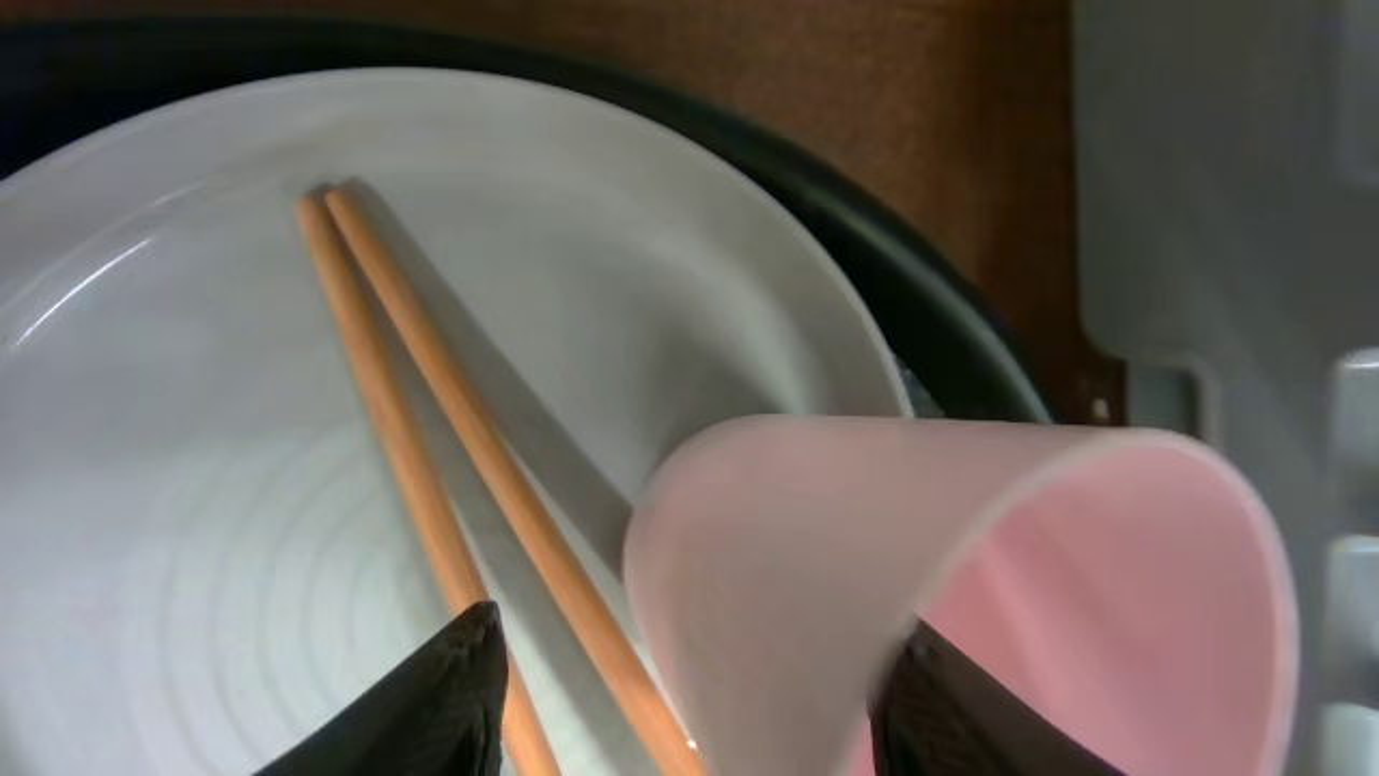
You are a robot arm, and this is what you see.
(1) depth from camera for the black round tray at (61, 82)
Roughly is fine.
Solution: roughly 4 in
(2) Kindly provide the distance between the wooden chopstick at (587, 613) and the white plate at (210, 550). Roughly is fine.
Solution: roughly 3 in
